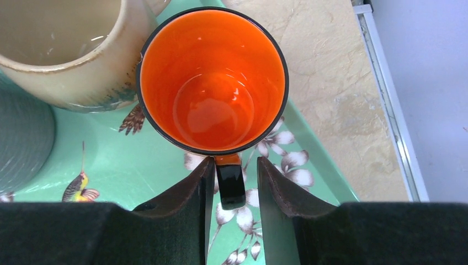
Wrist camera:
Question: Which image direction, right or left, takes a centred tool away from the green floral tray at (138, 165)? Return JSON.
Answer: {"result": "right"}

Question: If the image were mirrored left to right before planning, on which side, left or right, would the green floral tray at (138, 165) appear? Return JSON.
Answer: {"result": "right"}

